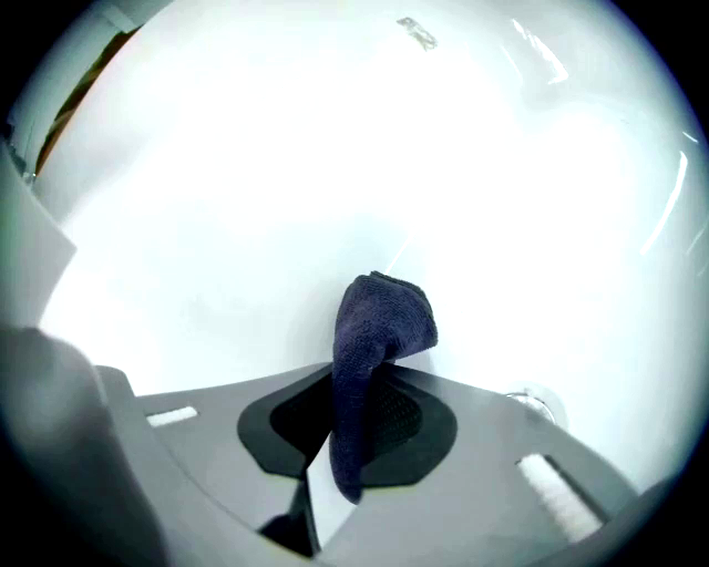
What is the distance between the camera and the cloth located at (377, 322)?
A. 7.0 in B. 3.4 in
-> B. 3.4 in
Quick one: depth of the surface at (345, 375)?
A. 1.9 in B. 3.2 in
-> B. 3.2 in
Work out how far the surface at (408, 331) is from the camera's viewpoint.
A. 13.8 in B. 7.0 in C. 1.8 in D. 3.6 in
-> D. 3.6 in
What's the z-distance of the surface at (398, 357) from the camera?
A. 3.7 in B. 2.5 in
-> A. 3.7 in
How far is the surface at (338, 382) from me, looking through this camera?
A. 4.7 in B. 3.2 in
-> B. 3.2 in
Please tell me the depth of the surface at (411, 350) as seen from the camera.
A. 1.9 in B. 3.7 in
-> B. 3.7 in
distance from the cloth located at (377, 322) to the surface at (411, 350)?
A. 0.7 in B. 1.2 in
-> B. 1.2 in
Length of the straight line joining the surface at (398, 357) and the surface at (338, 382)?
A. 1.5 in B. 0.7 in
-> A. 1.5 in
